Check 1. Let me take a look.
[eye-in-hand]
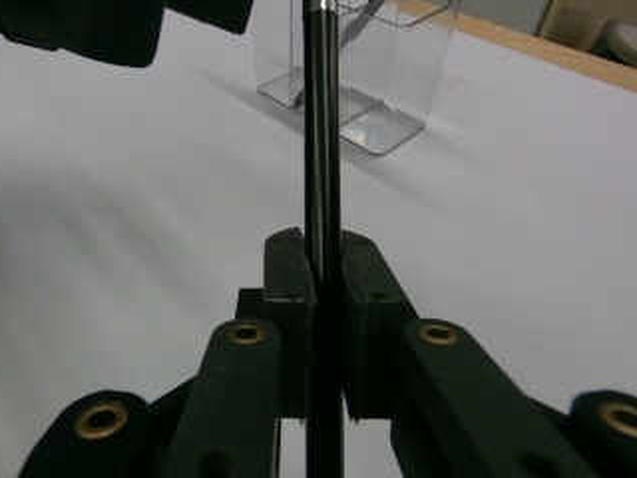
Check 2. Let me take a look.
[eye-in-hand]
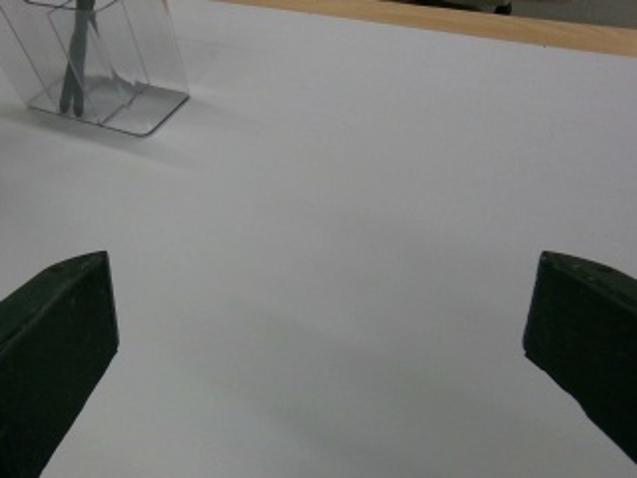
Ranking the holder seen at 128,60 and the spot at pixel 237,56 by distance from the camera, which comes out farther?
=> The spot at pixel 237,56
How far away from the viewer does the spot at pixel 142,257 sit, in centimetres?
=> 22.3 centimetres
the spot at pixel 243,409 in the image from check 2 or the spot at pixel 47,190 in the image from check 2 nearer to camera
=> The spot at pixel 243,409 in the image from check 2
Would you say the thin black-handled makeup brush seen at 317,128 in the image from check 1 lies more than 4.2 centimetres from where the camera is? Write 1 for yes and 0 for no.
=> 1
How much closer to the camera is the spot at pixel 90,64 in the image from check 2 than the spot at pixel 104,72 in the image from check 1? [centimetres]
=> 10.1 centimetres
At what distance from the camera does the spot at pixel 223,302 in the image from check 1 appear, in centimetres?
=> 21.0 centimetres
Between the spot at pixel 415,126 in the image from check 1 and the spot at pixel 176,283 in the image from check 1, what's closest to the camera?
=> The spot at pixel 176,283 in the image from check 1
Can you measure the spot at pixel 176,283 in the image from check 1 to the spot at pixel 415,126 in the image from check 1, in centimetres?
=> 19.3 centimetres
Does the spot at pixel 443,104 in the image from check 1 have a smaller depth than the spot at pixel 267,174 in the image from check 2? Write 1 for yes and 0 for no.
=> 0
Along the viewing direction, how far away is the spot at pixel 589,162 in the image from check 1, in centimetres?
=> 30.0 centimetres
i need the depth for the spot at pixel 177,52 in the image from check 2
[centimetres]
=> 29.2 centimetres
